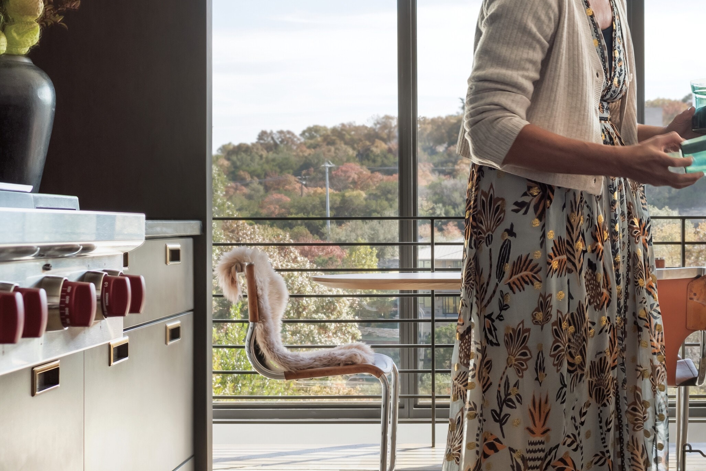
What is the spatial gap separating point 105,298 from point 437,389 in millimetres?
3822

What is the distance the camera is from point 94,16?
98.3 inches

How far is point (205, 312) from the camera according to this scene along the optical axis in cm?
256

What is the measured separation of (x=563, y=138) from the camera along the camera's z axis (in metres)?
1.79

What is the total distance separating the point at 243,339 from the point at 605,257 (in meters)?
3.95

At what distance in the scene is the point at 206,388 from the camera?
2.52 meters

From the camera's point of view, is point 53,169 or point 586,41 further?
point 53,169

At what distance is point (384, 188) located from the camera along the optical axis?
5.27 meters

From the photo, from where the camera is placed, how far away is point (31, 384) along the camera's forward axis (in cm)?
156

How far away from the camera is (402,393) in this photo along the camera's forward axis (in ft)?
17.5

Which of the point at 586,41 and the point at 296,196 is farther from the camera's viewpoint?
the point at 296,196

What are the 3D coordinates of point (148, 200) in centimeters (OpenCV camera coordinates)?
(-41, -7, 248)

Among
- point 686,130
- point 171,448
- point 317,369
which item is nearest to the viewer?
point 686,130

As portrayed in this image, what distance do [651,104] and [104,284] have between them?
4.00m

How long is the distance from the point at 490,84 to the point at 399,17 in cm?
345

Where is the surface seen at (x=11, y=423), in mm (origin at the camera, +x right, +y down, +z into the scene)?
(-413, 230, 1495)

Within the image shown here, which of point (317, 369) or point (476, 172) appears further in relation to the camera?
point (317, 369)

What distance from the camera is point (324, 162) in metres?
5.31

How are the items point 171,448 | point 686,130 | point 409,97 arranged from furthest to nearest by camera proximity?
point 409,97
point 171,448
point 686,130

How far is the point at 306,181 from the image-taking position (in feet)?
17.4

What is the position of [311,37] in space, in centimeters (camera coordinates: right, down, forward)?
(-17, -86, 529)

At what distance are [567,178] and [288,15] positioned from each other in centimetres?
360

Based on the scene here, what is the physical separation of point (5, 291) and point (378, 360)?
8.64 feet
